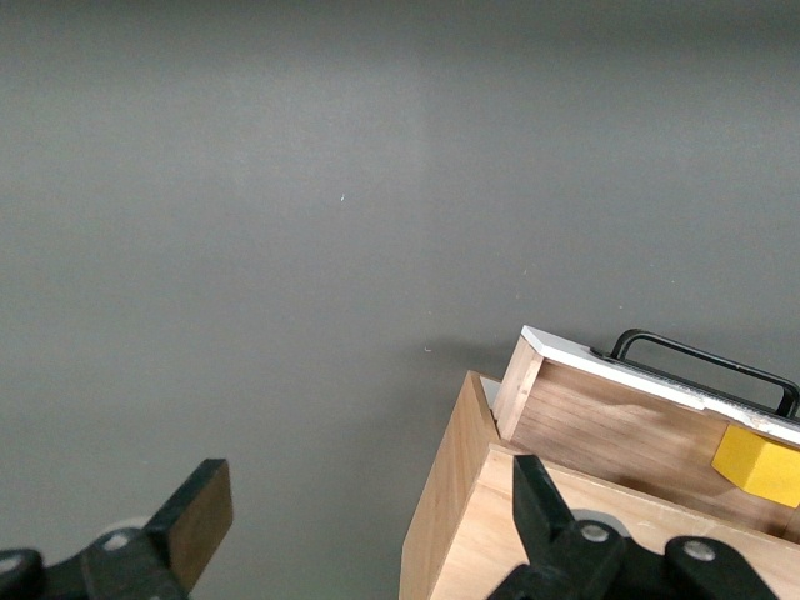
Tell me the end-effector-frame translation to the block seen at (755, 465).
right by 0.322 meters, then down by 0.103 meters, then forward by 0.255 meters
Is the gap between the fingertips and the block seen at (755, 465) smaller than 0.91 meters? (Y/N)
Y
